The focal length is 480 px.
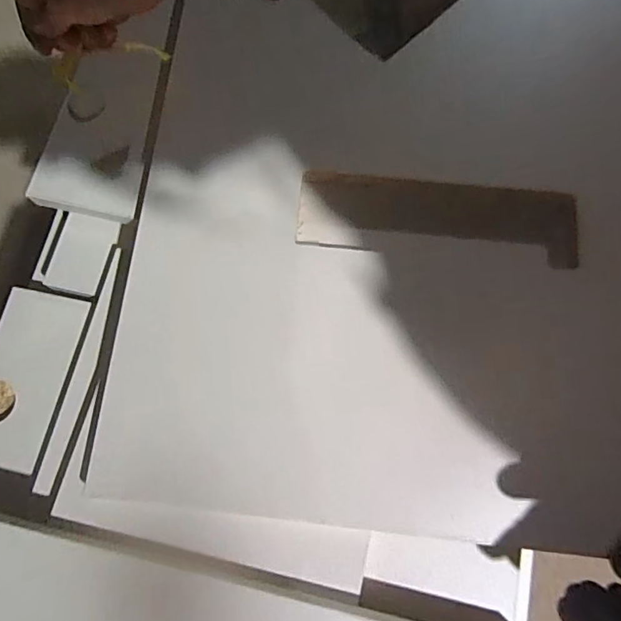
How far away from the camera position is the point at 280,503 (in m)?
0.334

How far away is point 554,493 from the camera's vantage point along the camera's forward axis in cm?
36.5

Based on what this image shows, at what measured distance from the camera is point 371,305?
1.237 feet

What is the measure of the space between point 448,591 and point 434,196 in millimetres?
299

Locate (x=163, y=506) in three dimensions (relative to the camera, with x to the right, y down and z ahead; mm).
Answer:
(-100, 133, 330)

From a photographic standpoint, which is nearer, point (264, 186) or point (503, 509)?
point (503, 509)

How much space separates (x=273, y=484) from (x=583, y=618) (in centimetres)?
19.5

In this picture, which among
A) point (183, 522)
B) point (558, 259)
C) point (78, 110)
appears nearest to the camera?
point (183, 522)

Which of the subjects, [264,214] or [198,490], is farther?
[264,214]

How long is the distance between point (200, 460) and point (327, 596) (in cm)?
12.6

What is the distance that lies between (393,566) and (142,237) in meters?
0.315

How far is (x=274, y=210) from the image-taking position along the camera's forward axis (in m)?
0.385

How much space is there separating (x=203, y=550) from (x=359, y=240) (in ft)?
0.853

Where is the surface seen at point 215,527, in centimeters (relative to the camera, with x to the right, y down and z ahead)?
(-6.4, 14.5, 32.9)

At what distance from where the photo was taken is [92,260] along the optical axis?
45.4 centimetres

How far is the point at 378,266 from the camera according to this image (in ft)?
1.237

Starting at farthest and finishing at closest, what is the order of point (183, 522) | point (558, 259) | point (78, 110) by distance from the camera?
point (78, 110) > point (558, 259) > point (183, 522)

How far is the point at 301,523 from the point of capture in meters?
0.330

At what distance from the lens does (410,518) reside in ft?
1.084

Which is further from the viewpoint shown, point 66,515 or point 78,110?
point 78,110

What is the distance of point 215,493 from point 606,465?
287mm

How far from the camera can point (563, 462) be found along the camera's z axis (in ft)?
1.255

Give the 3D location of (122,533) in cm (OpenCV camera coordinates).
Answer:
(-13.1, 15.5, 33.7)
